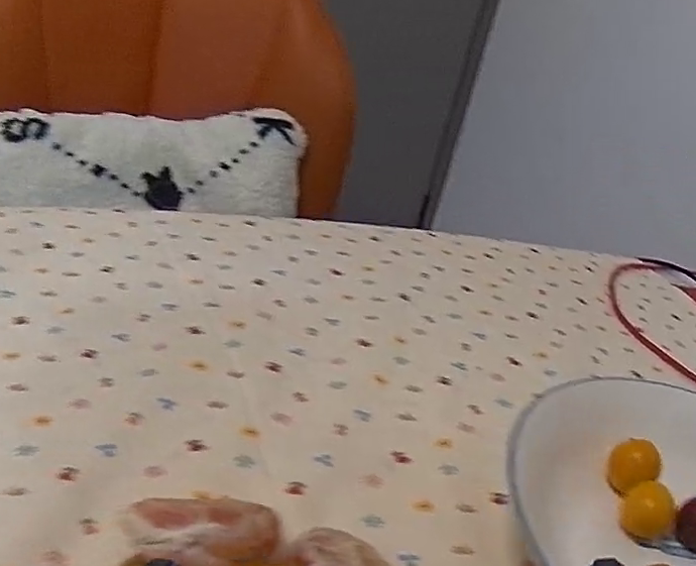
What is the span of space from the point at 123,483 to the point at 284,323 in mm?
150

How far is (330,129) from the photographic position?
34.58 inches

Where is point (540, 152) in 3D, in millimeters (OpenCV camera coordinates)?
(433, -305, 1663)

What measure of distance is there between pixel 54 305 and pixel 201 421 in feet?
0.379

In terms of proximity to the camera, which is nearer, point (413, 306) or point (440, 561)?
point (440, 561)

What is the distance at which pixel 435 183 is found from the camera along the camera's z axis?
2108 mm

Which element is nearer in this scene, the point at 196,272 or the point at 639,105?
the point at 196,272

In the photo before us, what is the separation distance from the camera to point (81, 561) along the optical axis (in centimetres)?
22.8

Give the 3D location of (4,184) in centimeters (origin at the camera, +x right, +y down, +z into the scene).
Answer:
(-33.2, -10.4, 67.2)

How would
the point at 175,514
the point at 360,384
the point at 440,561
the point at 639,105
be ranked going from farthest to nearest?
the point at 639,105 > the point at 360,384 > the point at 440,561 > the point at 175,514

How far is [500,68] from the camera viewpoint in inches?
72.56

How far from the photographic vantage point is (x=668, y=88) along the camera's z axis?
50.35 inches

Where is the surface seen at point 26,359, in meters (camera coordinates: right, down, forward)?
(-0.147, 0.031, 0.320)

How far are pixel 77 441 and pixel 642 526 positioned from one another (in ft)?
0.765

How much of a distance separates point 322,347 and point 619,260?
0.348 m

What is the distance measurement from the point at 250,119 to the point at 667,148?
2.685 ft

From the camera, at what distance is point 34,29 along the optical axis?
76.2 centimetres

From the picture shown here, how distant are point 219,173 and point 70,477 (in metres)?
0.583

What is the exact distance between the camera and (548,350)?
1.435 ft

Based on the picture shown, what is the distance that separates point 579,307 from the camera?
0.502m

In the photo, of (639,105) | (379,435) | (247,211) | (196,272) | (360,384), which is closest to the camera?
(379,435)

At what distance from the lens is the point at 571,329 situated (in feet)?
1.537

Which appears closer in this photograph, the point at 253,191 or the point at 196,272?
the point at 196,272
